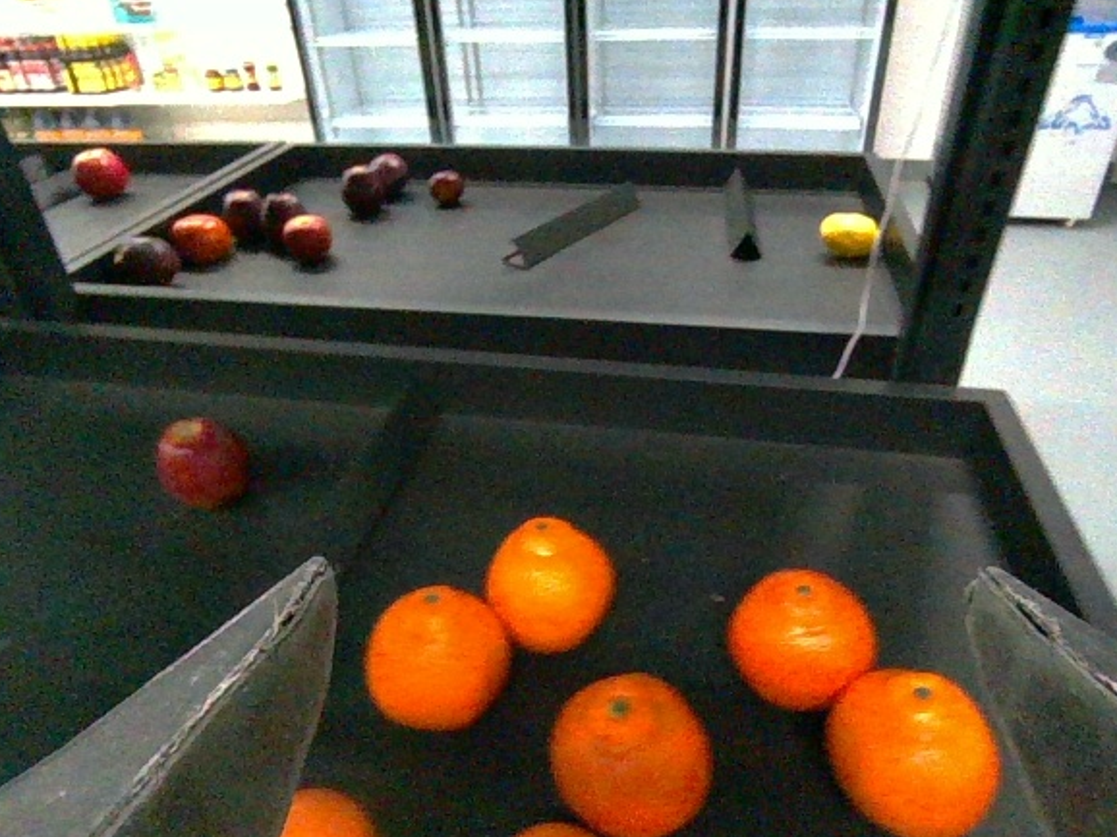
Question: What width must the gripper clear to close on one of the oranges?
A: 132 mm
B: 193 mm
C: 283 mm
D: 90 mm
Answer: D

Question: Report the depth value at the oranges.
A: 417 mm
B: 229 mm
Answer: A

